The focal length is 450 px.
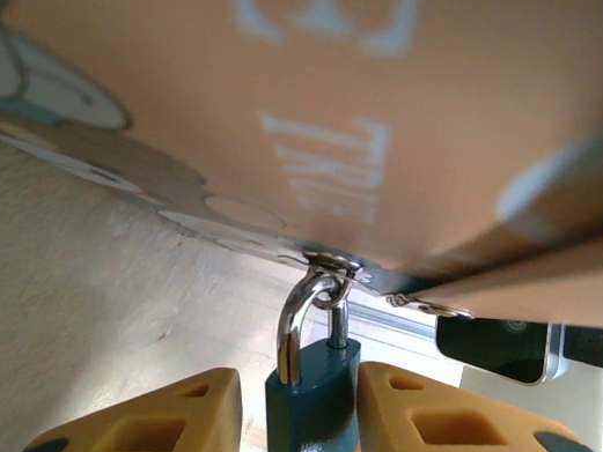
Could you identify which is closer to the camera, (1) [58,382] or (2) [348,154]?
(2) [348,154]

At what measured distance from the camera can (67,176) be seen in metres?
0.07

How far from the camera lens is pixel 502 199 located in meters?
0.04

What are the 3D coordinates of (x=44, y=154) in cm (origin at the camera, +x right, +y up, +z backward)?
(-3.6, 1.0, -6.2)

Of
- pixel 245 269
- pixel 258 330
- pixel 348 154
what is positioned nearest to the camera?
pixel 348 154

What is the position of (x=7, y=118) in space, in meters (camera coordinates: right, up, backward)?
(-0.034, 0.013, -0.051)

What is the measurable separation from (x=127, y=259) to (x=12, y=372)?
1.21 inches

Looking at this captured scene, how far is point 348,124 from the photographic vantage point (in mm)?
40

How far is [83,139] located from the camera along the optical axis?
56 mm

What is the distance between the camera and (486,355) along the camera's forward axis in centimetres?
16.5

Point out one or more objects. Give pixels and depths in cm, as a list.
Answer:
- tin (157, 83): 4.1 cm

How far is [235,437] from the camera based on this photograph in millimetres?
86

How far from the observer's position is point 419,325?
26.54 inches

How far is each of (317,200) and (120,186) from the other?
0.119ft

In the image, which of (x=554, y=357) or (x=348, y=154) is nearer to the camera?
(x=348, y=154)

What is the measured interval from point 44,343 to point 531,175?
0.253 feet

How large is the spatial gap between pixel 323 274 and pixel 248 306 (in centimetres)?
12.7

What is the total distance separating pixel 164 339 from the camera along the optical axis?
4.95 inches
